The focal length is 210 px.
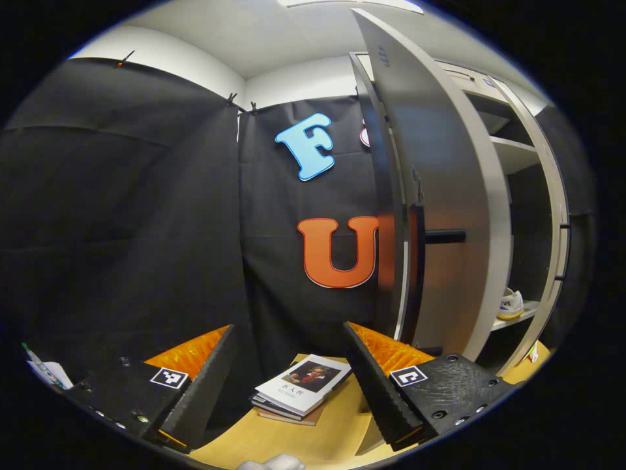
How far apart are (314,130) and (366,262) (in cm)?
69.5

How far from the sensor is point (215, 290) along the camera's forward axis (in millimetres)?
707

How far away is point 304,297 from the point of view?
832mm

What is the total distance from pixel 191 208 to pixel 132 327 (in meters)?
0.526

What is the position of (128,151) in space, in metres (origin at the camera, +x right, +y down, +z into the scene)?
(-0.588, -0.317, 0.419)

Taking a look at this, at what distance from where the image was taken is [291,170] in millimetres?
887

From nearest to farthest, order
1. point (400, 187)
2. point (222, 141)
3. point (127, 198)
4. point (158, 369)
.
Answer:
1. point (158, 369)
2. point (400, 187)
3. point (127, 198)
4. point (222, 141)

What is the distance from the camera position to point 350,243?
0.818 meters

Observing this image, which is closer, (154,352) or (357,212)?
(154,352)

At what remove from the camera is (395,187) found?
30.2 centimetres

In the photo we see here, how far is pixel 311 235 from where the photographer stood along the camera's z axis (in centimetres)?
84.4

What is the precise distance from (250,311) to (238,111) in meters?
1.162

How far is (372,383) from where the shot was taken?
0.079m

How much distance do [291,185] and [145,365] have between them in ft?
2.892

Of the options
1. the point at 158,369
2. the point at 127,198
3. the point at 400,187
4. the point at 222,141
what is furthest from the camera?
the point at 222,141

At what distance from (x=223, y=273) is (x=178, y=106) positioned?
0.807m

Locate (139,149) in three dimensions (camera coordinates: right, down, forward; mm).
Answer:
(-569, -332, 460)

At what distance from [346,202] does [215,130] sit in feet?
2.187

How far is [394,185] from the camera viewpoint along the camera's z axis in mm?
302

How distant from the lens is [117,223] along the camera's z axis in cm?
41.7

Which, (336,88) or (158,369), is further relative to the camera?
(336,88)

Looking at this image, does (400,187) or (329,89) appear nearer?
(400,187)

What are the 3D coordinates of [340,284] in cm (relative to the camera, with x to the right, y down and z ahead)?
(11.1, 22.6, 80.9)
